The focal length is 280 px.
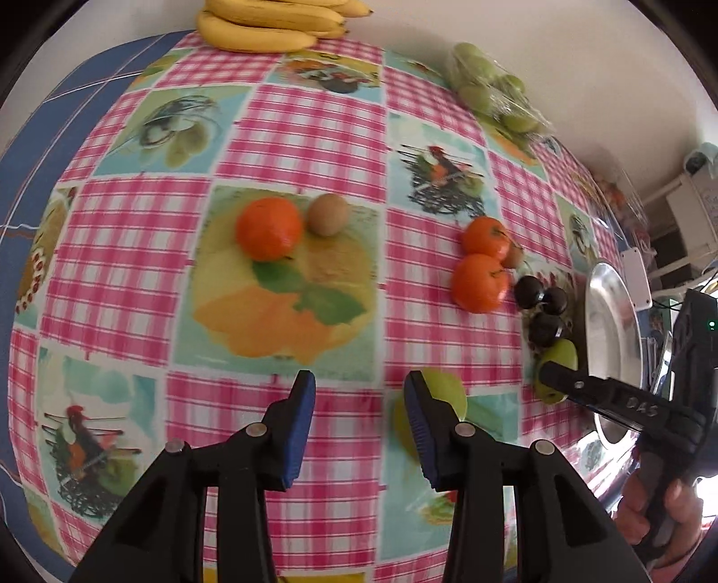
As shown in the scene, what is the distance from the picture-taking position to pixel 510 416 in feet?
0.58

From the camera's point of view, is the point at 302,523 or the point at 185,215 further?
the point at 185,215

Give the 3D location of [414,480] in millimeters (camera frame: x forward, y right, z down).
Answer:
(146, 36, 108)

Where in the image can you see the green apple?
(441, 394)

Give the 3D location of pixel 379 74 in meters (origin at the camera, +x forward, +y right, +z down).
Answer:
(0.240, 0.026, -0.279)

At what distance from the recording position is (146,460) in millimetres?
102

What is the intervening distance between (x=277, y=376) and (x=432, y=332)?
100 millimetres

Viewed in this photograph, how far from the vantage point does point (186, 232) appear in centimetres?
14.2

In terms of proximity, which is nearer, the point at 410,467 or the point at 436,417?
the point at 436,417

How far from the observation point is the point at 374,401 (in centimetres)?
15.2

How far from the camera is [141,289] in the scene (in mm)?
125

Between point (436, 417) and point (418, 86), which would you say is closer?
point (436, 417)

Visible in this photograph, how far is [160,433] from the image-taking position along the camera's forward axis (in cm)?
11.1

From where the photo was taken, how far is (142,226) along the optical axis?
0.433 feet

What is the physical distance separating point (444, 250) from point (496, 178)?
0.13 m

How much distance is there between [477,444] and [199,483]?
8.5cm

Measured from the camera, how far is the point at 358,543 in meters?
0.12

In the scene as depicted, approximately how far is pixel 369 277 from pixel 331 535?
16.3 centimetres
